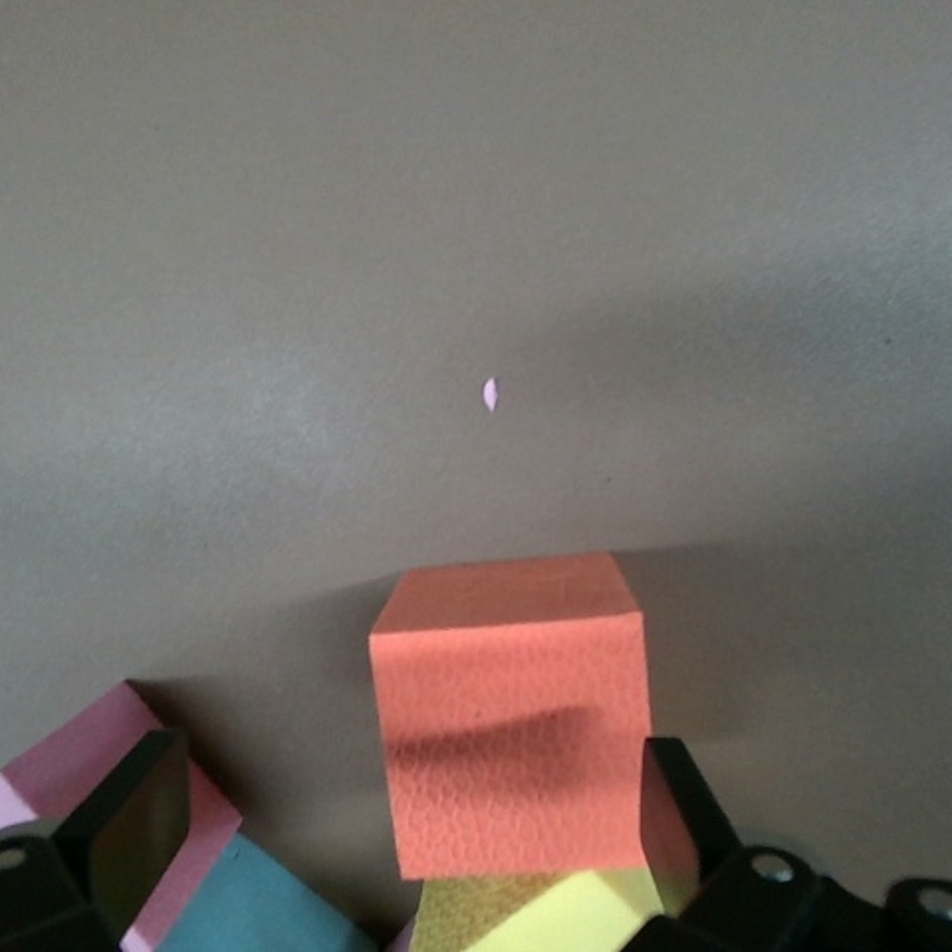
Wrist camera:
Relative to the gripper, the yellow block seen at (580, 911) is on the right.
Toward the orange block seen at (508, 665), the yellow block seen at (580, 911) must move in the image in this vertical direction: up.
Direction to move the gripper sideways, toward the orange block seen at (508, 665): right.
